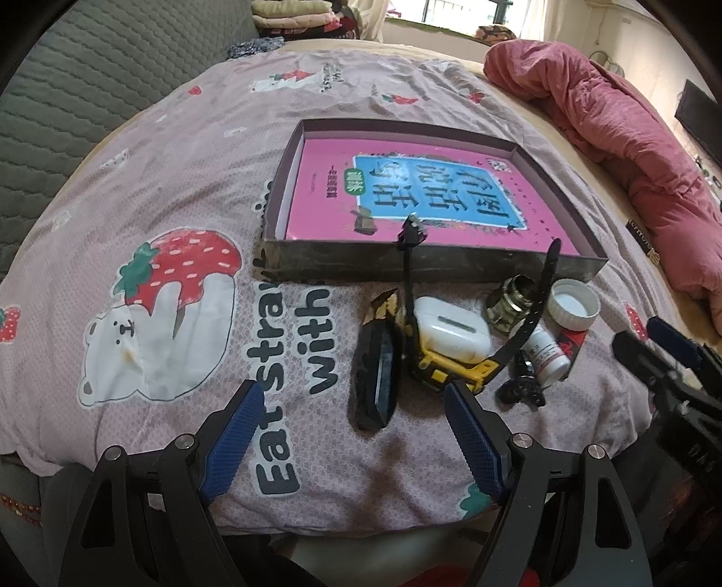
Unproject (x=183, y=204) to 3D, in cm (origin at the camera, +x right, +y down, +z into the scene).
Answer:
(-17.1, -10.5, 22.4)

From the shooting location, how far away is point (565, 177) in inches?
13.00

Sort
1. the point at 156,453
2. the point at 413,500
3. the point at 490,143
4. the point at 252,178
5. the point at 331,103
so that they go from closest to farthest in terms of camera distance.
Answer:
the point at 156,453
the point at 413,500
the point at 252,178
the point at 490,143
the point at 331,103

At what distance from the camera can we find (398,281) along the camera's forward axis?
0.199 metres

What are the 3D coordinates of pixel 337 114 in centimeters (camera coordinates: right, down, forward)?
(-2.9, -30.2, 35.6)

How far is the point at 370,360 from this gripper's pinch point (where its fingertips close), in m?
0.022

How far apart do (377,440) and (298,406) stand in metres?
0.049

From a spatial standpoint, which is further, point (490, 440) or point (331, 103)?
point (331, 103)

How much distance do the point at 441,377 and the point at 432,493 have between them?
76 millimetres

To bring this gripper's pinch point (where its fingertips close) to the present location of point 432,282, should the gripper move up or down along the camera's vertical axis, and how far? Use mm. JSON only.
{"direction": "up", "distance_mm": 55}

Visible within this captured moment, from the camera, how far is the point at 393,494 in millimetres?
135

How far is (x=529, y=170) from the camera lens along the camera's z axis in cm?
28.6

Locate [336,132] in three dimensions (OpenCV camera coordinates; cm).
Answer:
(-2.5, -22.1, 29.8)

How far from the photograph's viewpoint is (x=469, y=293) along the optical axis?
202 millimetres

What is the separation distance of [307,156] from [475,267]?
22.0 cm

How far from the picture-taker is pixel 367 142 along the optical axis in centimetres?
30.1

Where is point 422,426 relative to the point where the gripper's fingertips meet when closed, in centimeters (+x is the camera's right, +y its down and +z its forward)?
(3.9, 3.4, 2.0)

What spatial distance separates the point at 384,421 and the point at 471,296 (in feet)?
0.392

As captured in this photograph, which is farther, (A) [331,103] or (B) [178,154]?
(A) [331,103]

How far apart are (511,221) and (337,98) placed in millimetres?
372

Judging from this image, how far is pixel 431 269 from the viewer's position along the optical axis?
0.190 m

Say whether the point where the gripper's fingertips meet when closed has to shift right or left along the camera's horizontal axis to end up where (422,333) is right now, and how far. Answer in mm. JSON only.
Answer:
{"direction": "right", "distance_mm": 39}

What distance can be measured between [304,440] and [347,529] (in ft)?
0.215

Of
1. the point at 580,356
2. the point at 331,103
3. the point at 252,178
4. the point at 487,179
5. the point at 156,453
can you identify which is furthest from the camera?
the point at 331,103

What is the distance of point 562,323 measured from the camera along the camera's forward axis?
18.4 cm

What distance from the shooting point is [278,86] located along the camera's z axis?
431 mm

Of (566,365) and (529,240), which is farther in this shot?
(529,240)
